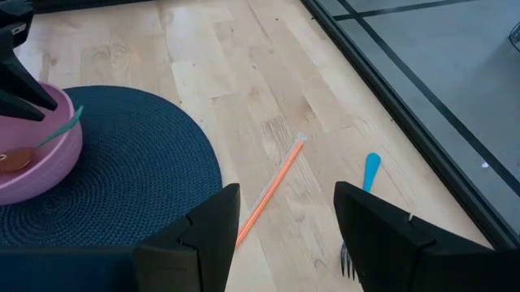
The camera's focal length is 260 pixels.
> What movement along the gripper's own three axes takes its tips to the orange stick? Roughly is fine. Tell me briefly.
About 14 millimetres left, 123 millimetres down and 168 millimetres forward.
